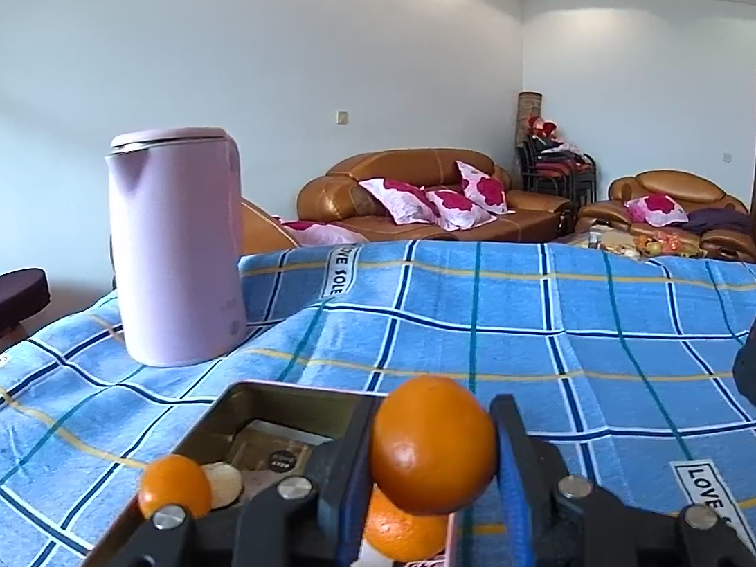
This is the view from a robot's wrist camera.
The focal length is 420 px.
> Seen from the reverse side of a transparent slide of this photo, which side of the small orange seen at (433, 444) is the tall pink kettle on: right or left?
right
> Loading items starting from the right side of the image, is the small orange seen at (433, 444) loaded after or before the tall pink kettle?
before
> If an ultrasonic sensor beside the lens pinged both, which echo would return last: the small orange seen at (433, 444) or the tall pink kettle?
the tall pink kettle
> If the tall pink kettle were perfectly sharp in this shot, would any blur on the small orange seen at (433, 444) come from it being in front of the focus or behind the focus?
in front of the focus
